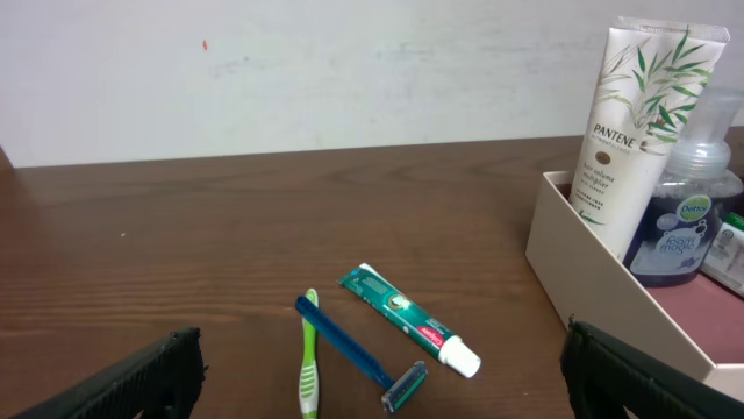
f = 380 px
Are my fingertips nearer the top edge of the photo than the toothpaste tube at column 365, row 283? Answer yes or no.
No.

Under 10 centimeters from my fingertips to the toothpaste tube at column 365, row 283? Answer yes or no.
No.

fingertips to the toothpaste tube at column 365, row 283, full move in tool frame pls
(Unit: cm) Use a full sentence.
It's 0.8 centimeters to the left, 13.1 centimeters down and 19.8 centimeters forward in the gripper's frame.

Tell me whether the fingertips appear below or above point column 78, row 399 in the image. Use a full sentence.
In the image, the fingertips are above point column 78, row 399.

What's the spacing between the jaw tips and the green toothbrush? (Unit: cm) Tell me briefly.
About 18.3 centimeters.

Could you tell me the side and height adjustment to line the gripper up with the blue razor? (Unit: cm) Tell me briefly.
Just 1.7 centimeters to the right and 14.2 centimeters down.

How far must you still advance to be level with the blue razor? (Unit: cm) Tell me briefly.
Approx. 9.9 centimeters.

